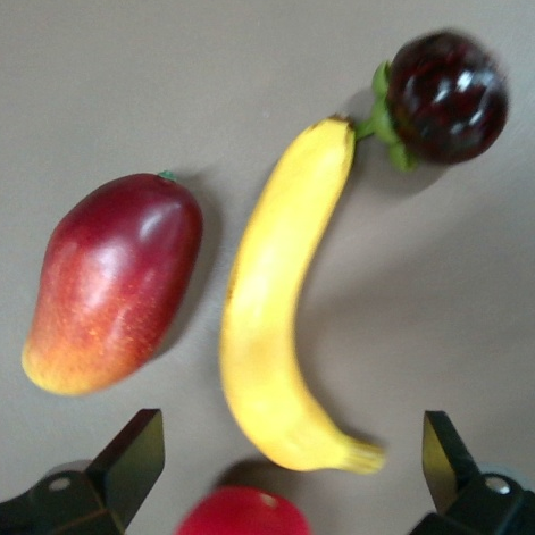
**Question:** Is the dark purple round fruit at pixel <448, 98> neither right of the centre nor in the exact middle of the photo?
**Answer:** no

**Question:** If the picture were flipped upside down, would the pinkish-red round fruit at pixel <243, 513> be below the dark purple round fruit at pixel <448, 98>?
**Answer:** no

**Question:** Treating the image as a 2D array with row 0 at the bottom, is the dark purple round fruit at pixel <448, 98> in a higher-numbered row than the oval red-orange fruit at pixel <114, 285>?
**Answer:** yes

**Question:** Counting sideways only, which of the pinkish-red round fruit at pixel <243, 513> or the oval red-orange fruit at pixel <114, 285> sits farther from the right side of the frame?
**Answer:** the oval red-orange fruit

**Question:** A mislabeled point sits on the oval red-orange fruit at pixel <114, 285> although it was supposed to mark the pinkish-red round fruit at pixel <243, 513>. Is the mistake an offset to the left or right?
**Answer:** left

